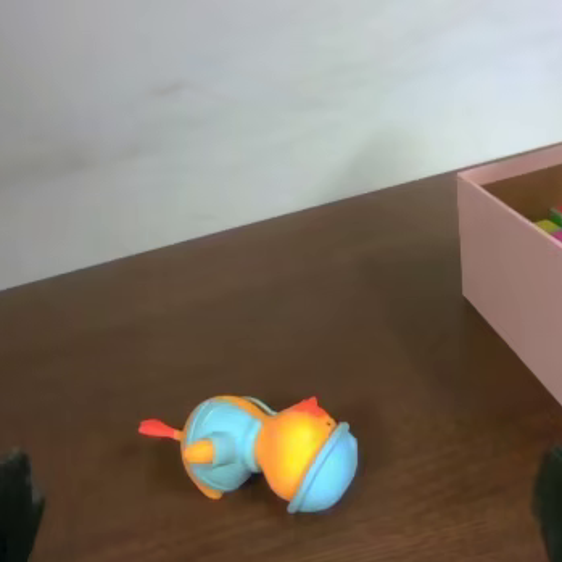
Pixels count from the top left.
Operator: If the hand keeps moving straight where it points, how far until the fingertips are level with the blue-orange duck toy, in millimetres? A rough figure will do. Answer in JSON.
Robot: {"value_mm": 145}
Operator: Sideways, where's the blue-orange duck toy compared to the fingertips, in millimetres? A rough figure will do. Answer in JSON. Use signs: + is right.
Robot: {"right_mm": -26}
